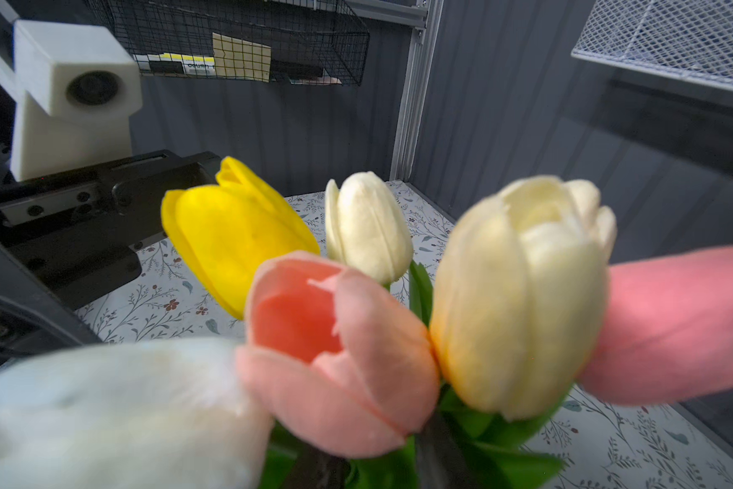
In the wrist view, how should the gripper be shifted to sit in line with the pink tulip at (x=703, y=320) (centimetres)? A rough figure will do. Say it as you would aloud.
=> Right: six centimetres, then up: five centimetres
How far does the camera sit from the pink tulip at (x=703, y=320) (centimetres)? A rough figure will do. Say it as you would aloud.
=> Six centimetres
